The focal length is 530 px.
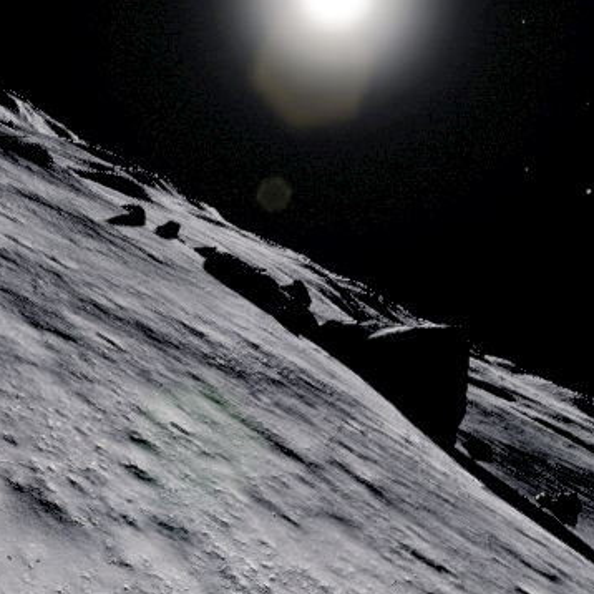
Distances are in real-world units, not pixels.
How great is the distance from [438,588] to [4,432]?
757 centimetres

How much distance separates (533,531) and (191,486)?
1277 cm

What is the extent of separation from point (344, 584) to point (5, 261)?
12.3m

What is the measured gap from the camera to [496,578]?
11.6 metres

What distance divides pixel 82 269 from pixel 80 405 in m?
10.8

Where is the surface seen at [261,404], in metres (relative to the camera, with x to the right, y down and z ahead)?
(-1.03, 2.81, 14.50)

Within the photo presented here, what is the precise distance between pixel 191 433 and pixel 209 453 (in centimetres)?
63

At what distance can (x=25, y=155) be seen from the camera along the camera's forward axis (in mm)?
42047

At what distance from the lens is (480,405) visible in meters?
77.5

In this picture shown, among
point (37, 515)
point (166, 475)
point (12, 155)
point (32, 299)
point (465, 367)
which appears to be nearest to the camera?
point (37, 515)

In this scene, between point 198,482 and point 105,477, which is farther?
point 198,482

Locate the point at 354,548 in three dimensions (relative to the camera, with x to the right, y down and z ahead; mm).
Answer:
(907, 4205, 9518)

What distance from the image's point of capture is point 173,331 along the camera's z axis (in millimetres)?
17013

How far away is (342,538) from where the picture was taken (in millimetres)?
9635

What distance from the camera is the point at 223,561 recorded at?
712cm

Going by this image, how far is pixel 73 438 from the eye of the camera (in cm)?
788

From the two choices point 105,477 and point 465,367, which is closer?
point 105,477

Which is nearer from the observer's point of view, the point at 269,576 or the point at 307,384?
the point at 269,576

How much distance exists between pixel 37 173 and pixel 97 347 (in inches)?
1249

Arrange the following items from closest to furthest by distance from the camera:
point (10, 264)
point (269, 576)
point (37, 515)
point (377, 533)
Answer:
point (37, 515) < point (269, 576) < point (377, 533) < point (10, 264)

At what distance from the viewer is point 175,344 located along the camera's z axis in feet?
51.4

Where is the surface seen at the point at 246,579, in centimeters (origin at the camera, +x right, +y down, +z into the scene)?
(-68, 354, 704)

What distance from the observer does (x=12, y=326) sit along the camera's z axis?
10.6 metres
